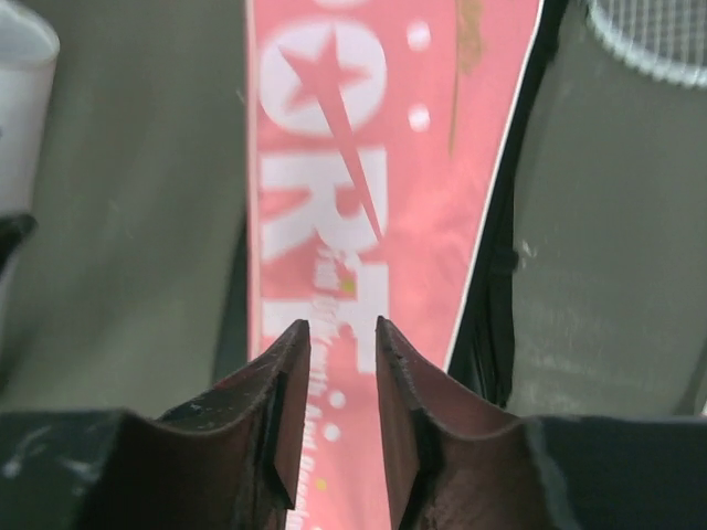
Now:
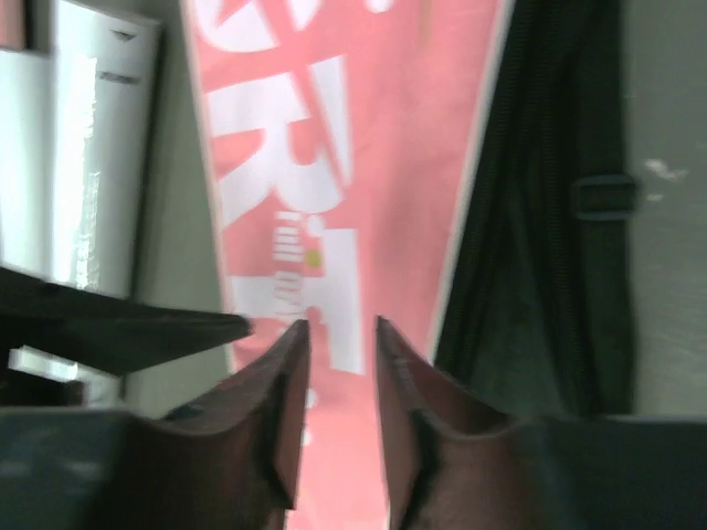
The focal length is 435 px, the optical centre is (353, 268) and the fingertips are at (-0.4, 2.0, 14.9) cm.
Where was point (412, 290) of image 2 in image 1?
[434, 315]
